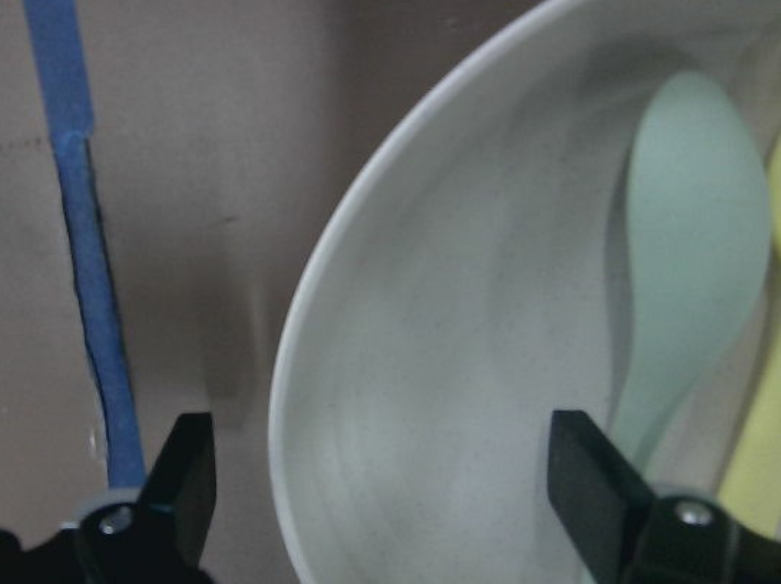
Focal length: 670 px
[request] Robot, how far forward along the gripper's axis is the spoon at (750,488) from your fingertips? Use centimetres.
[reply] Roughly 0.7 centimetres ahead of the tips.
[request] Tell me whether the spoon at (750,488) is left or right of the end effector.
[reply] Right, judging by the image.
